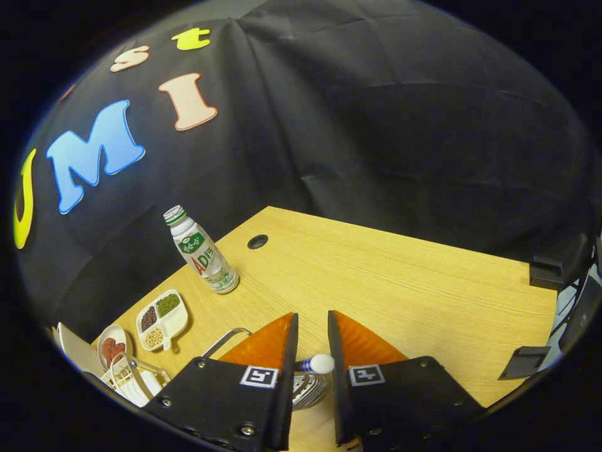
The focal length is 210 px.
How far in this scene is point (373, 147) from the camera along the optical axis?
2.001 ft

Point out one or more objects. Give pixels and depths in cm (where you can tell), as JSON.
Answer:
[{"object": "white wire dish rack", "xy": [130, 377]}, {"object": "white plate", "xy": [74, 349]}, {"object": "clear bottle", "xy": [200, 253]}, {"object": "spoon", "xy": [318, 363]}, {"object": "ribbed metal basket", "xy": [308, 390]}, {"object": "wooden table", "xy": [411, 295], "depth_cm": 24.6}]

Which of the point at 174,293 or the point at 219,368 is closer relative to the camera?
the point at 219,368

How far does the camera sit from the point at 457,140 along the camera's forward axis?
413 millimetres

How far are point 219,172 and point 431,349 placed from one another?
79.2 cm

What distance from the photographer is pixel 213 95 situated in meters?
0.581

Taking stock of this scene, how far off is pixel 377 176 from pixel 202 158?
2.028 feet

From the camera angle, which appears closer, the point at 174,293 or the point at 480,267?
the point at 480,267

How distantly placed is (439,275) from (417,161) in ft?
1.510

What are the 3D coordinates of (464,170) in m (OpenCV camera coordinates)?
(0.485, -0.200, 0.449)

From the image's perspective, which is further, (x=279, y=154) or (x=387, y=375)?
(x=279, y=154)

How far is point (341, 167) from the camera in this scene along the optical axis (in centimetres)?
72.6

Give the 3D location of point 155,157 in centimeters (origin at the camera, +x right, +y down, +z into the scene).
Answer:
(-48.0, -25.9, 51.3)

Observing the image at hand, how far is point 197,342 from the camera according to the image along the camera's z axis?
268mm

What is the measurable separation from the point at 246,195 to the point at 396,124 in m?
0.605

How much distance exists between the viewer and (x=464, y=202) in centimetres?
50.3

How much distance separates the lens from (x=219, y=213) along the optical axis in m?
0.710

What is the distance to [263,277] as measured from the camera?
390 millimetres
